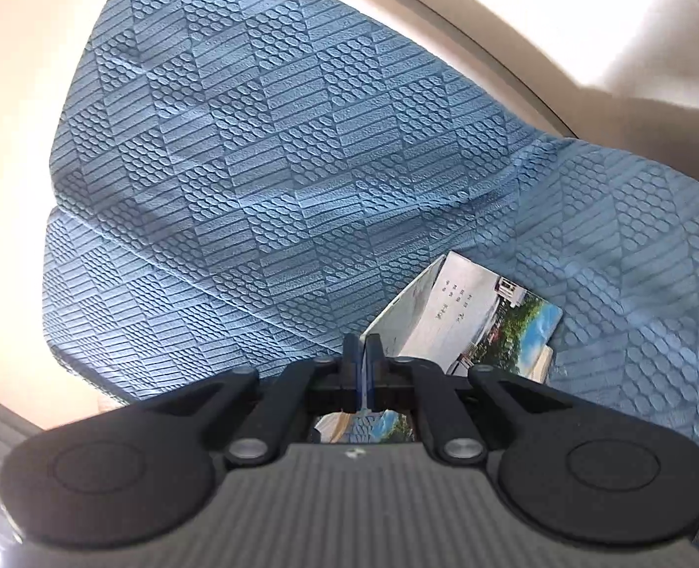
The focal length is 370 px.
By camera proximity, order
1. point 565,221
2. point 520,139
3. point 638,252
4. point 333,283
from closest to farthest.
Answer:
point 638,252
point 565,221
point 520,139
point 333,283

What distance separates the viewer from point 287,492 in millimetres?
48

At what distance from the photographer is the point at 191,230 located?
0.364 metres

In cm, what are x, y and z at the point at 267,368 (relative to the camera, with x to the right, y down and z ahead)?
(-11.4, 11.8, 49.6)

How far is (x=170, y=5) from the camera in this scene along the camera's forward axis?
0.250m

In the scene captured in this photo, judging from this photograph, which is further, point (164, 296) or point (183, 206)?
point (164, 296)

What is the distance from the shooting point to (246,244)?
14.74 inches

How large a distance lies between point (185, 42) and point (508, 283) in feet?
1.249

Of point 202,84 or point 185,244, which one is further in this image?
point 185,244

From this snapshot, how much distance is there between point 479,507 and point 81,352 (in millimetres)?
656

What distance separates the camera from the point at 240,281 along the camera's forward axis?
0.388 metres

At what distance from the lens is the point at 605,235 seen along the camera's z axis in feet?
0.746

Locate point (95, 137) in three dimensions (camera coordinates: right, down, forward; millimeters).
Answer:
(-281, -154, 307)

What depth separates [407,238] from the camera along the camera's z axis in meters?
0.381

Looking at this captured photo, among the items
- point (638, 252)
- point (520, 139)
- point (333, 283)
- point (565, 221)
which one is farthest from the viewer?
point (333, 283)

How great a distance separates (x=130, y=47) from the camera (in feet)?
0.874

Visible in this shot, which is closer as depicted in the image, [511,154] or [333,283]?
[511,154]

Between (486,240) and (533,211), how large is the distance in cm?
6.3

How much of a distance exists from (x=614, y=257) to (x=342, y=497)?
0.258 meters

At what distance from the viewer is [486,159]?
1.111 ft

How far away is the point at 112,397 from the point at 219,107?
52.4 centimetres

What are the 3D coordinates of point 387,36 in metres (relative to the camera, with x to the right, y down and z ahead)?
(0.033, -0.223, 0.278)

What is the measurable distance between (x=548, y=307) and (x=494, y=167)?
0.160 meters
